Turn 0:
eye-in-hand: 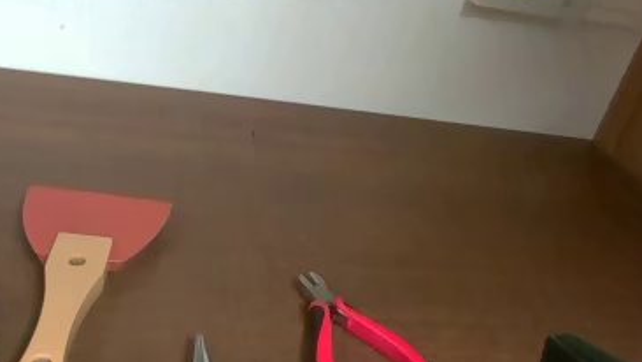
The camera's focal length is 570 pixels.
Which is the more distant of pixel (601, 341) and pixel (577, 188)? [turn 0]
pixel (577, 188)

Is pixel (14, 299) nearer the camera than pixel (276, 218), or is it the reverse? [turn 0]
pixel (14, 299)

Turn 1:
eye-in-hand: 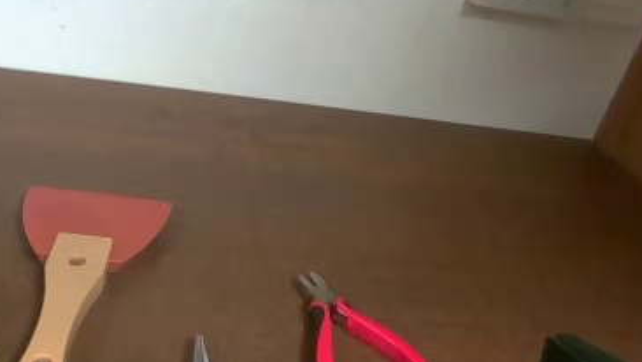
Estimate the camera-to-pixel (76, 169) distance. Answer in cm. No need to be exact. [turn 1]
44

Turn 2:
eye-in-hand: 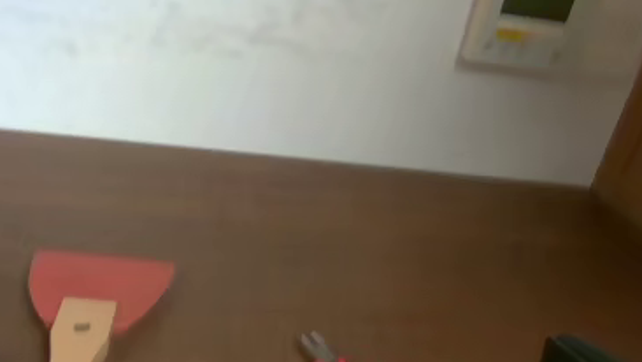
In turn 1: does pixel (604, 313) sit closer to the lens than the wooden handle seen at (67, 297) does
no

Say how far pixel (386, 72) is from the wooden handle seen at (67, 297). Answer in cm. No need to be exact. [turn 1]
46

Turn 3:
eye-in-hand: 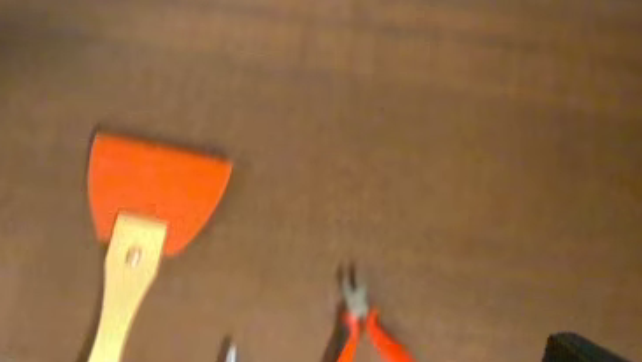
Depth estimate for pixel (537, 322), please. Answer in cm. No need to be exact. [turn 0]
42

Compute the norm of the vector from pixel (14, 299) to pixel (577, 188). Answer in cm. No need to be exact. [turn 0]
55

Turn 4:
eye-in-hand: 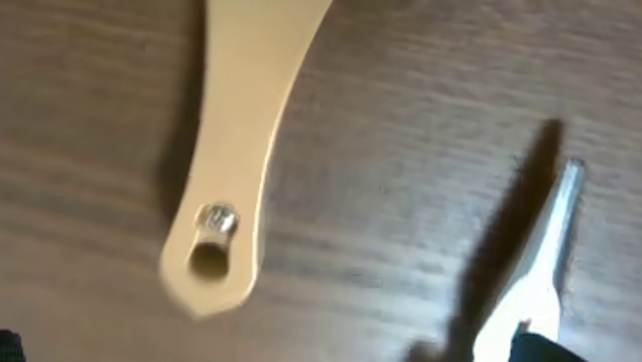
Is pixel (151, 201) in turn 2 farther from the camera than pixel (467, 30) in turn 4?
yes

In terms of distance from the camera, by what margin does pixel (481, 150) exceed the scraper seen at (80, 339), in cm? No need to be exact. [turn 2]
40

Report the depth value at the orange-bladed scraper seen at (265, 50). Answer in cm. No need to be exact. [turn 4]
12

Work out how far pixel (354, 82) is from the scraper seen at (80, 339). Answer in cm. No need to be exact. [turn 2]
42

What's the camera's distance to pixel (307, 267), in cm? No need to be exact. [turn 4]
16

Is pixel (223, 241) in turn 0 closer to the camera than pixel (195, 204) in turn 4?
no

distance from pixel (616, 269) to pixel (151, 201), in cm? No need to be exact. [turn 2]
46

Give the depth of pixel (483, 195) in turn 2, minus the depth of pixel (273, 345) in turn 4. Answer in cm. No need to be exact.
51

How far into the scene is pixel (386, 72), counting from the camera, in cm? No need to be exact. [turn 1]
66

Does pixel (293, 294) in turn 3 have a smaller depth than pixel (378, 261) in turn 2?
yes

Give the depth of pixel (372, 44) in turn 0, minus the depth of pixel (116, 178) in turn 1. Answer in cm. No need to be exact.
20

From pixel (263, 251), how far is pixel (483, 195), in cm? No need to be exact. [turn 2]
31

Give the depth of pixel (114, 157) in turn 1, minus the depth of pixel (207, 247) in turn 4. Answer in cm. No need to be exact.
32

